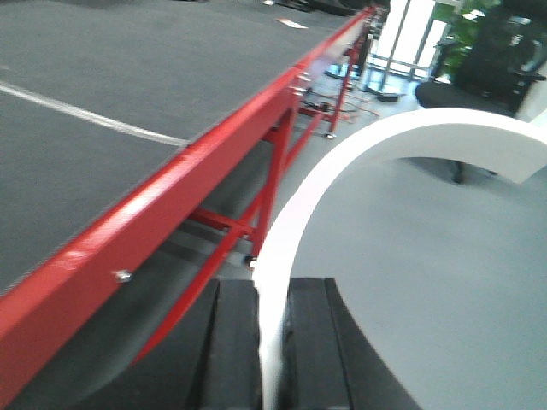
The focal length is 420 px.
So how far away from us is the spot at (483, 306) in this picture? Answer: 97.9 inches.
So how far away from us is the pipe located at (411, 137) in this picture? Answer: 6.3 inches.
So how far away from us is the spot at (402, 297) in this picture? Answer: 95.6 inches.
